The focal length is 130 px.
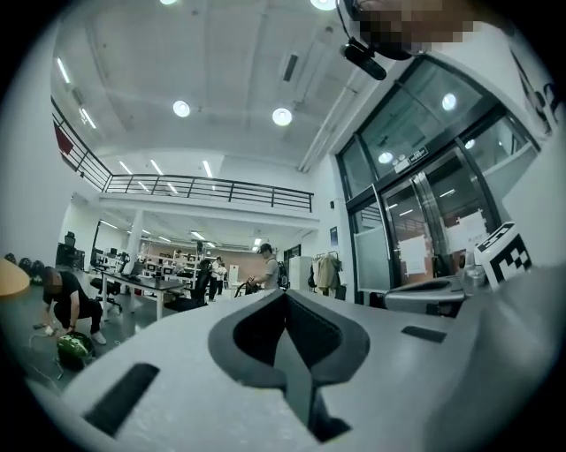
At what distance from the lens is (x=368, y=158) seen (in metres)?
2.643

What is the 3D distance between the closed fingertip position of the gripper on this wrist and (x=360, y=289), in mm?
3260

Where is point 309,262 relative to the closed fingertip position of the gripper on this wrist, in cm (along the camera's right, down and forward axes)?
(85.6, 114.8, 402.2)

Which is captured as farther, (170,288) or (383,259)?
(383,259)

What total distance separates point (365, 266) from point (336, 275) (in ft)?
2.249

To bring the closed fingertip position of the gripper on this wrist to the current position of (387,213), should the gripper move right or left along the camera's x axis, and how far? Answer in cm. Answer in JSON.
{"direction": "right", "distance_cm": 196.4}

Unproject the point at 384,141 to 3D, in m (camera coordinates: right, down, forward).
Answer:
(2.242, -1.857, 2.241)

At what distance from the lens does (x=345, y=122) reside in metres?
2.945

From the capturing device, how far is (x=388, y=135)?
2.098 m

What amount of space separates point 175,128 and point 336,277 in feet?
23.189

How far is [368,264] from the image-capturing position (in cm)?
246.9

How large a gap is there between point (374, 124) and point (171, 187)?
6233 millimetres

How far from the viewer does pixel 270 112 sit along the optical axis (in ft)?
11.207

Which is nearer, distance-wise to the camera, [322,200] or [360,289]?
[360,289]

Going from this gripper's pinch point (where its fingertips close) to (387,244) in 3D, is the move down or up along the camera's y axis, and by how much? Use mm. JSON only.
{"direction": "down", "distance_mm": 297}

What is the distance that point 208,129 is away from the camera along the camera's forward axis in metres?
3.862

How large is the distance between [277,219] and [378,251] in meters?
2.667

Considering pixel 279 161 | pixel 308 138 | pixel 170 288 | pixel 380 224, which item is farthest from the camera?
pixel 279 161

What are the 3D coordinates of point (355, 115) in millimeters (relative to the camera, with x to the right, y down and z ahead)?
(1857, -2812, 2564)

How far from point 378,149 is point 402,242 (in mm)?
2137

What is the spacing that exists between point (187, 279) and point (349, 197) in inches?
188.59

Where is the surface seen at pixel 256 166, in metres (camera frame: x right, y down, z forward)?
(-0.977, -2.148, 4.569)

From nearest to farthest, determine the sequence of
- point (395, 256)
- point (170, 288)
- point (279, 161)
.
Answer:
point (170, 288) < point (395, 256) < point (279, 161)

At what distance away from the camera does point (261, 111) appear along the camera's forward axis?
338.5cm

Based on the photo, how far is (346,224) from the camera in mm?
3094

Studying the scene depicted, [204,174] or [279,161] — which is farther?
[204,174]

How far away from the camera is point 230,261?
6.322 metres
